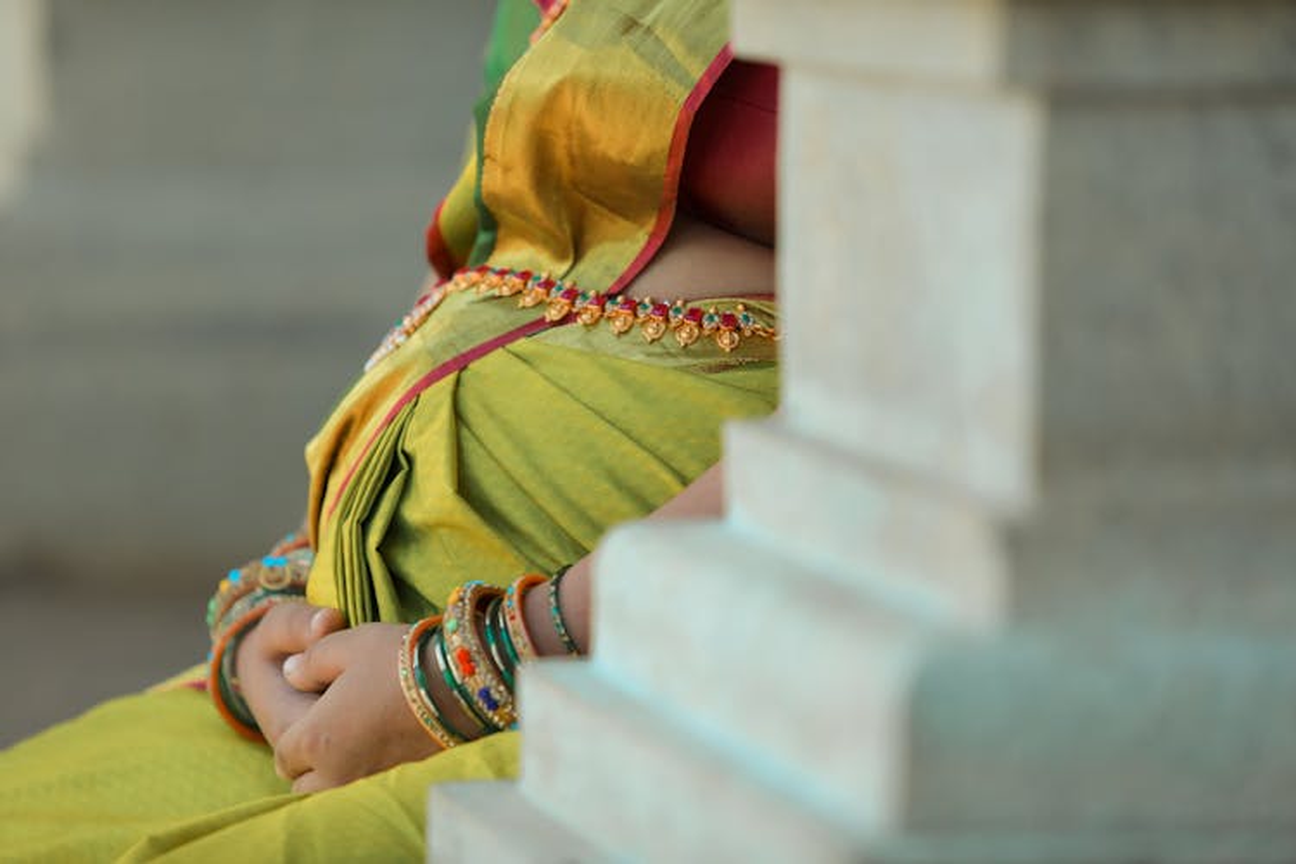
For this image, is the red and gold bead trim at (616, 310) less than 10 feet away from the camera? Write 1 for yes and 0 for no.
1
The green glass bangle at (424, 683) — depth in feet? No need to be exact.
6
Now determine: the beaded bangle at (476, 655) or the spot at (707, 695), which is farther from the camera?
beaded bangle at (476, 655)
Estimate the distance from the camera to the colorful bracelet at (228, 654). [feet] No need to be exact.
6
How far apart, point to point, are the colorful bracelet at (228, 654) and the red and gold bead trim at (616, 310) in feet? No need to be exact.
1
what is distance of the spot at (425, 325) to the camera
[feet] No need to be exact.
6
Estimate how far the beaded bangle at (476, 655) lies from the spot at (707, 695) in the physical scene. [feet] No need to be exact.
1
